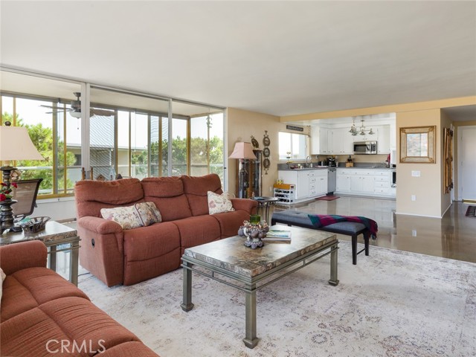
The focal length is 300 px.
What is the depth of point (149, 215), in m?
3.453
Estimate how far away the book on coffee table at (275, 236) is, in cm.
274.2
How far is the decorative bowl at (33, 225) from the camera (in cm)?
230.9
